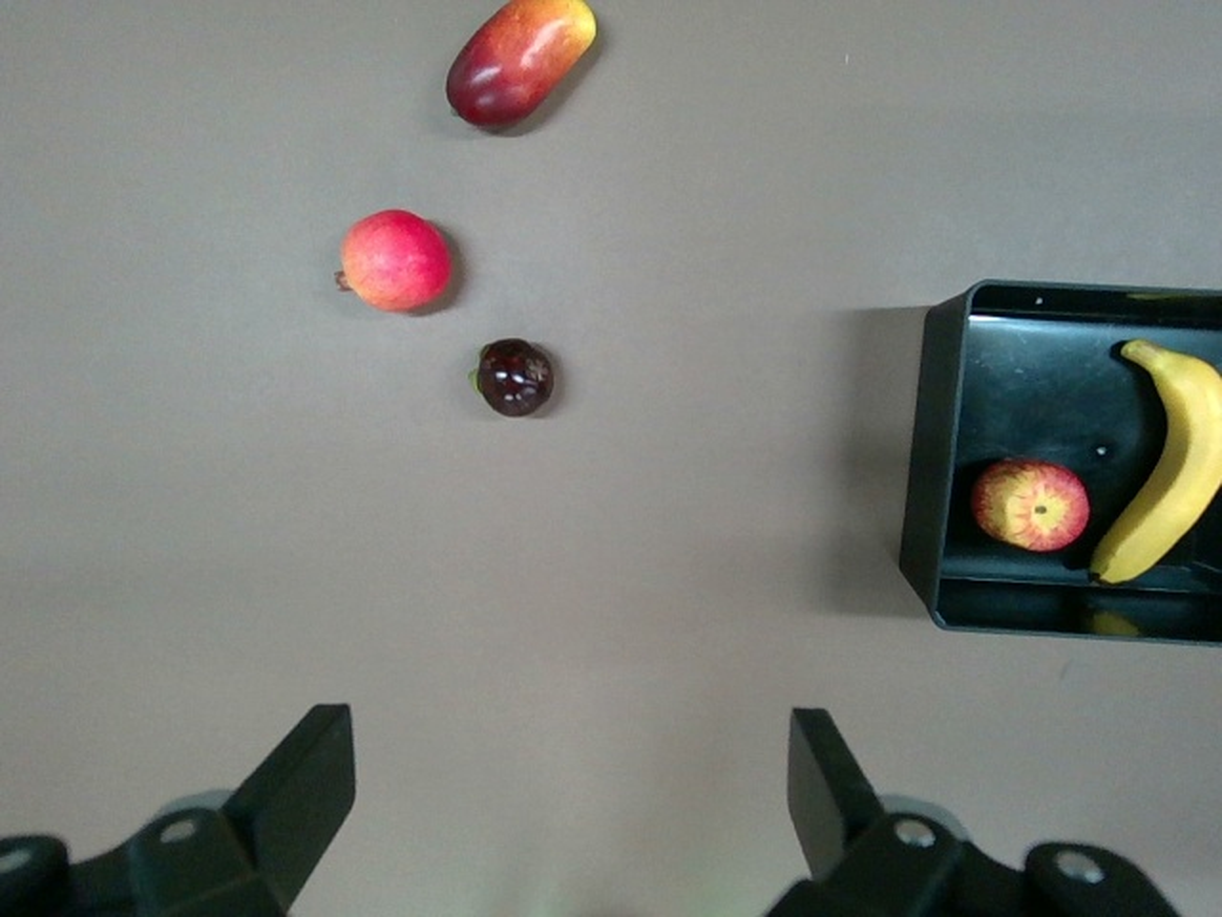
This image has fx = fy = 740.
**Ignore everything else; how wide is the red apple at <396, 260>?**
I'd say 0.078 m.

